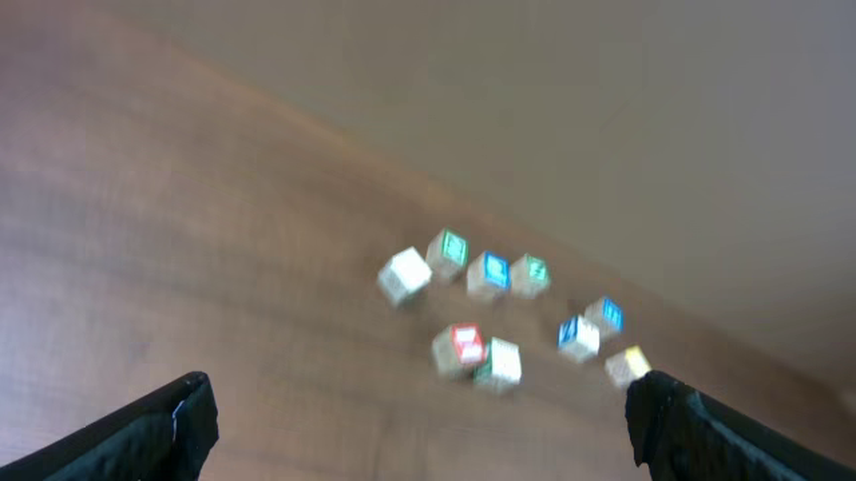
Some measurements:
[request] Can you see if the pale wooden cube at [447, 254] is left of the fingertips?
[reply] no
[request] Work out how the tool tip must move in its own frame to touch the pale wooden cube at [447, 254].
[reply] right by 0.6 inches; down by 4.8 inches; forward by 11.6 inches
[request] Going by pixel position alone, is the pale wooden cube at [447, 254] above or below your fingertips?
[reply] above
